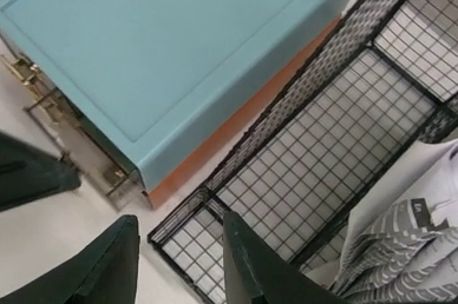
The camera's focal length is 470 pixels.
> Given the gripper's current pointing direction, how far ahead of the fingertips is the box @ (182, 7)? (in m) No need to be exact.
0.20
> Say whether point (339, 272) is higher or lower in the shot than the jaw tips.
lower
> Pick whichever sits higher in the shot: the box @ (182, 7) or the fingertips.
the box @ (182, 7)
